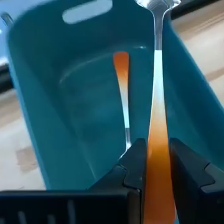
(1) Which one is deeper in the image, the point at (171, 103) or the point at (47, 129)?
Solution: The point at (171, 103).
(2) How far from the camera would you say the point at (147, 170) is (cm)? A rough figure will do.
Solution: About 9cm.
(3) How far is the point at (122, 134) beyond the point at (111, 201) as seen from the camera (cm)? A rough figure will do.
Solution: About 17cm.
(4) Does the point at (66, 10) fall at a range of less than 8cm from the camera? (Y/N)
Solution: N.
(5) I need the actual distance from the point at (111, 201) to the point at (122, 134), not the on-screen one. (Unit: cm) A rough figure will do.
Solution: About 17cm.
(6) Estimate the real-world distance between the point at (66, 10) and the point at (147, 170). (Unit: cm) A rough figure will do.
Solution: About 16cm.
